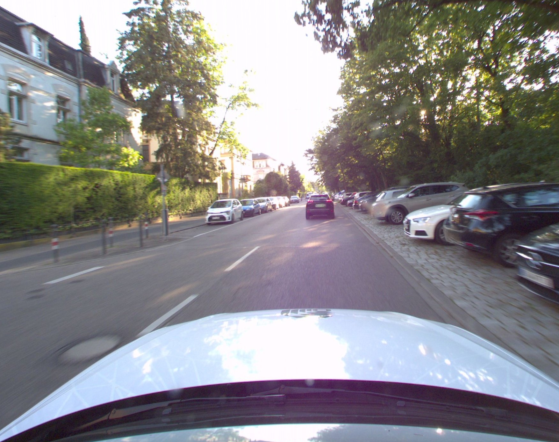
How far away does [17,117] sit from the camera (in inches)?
762

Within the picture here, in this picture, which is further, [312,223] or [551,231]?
[312,223]

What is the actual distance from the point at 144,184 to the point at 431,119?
1898 centimetres

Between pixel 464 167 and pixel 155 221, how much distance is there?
20639 mm

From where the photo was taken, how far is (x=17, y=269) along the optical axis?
9.03 metres

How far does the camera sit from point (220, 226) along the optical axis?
18011mm

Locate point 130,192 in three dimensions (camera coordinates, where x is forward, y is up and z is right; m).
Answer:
(19.16, 1.75, -8.84)

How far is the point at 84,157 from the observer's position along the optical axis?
63.5ft

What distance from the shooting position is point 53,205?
13.9 m

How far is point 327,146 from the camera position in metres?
38.2

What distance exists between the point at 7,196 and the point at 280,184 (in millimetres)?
52469

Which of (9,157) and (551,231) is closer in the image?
(551,231)

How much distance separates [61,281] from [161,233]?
862 centimetres

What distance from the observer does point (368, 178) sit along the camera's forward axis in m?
45.2

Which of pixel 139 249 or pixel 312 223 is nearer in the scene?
pixel 139 249

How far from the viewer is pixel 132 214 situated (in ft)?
63.5

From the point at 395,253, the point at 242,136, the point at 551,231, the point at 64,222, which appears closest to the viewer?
the point at 551,231

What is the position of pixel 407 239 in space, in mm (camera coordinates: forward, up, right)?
(9357, -534, 3974)

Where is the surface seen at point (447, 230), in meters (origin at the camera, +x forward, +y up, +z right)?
(6.47, -0.19, 3.65)

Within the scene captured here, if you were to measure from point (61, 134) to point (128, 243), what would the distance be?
38.5ft

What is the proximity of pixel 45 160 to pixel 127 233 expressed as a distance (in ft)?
29.9

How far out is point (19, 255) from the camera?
38.2 ft

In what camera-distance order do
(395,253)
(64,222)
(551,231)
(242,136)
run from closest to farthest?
(551,231) → (395,253) → (64,222) → (242,136)
